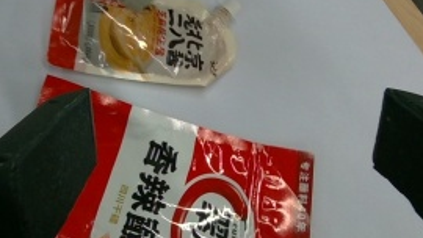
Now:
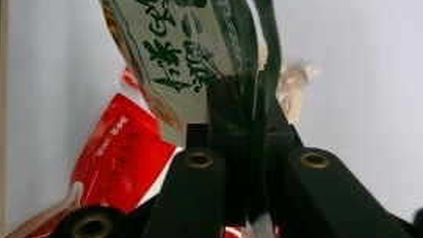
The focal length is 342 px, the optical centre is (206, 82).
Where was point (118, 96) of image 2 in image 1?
[49, 78]
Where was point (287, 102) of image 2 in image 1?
[220, 41]
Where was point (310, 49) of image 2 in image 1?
out of view
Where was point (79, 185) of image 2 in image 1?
hidden
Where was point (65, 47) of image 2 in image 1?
out of view
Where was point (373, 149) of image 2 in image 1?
[309, 62]
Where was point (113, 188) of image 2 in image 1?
hidden
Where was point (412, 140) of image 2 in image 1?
[337, 45]
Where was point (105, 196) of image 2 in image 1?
hidden
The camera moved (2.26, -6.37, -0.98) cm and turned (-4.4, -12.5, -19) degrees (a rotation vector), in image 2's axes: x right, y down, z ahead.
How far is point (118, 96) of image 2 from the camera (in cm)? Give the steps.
Same point in image 1: (49, 78)
Lens distortion: small
Corrected for the turn = (49, 78) rotated by (4.4, 12.5, 19) degrees = (143, 17)
Parallax in y = 17 - 96 = -79 px
Pixels from centre = 17 - 82 = -65 px
Depth = (focal length * move down - pixels from centre * move ahead) / parallax = (342 * (-6.37) - (-65) * (-0.98)) / (-79) = (-2178.54 - 63.7) / (-79) = -2242.24 / (-79) = 28.4 cm
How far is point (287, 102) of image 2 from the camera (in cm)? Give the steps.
Same point in image 1: (220, 41)
Lens distortion: small
Corrected for the turn = (220, 41) rotated by (4.4, 12.5, 19) degrees = (314, 32)
Parallax in y = 32 - 102 = -70 px
Pixels from centre = 32 - 82 = -50 px
Depth = (focal length * move down - pixels from centre * move ahead) / parallax = (342 * (-6.37) - (-50) * (-0.98)) / (-70) = (-2178.54 - 49) / (-70) = -2227.54 / (-70) = 31.8 cm
